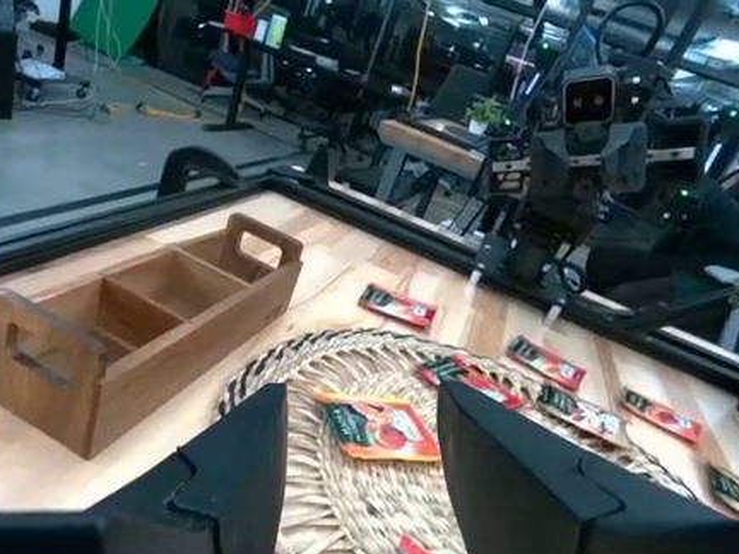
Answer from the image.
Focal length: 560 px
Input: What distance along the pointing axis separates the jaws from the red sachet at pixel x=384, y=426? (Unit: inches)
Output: 9 in.
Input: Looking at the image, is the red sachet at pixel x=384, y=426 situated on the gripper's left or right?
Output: I'd say right.
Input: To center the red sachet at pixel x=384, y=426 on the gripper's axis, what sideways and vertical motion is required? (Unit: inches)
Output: Move the gripper 1 in right and 6 in down.
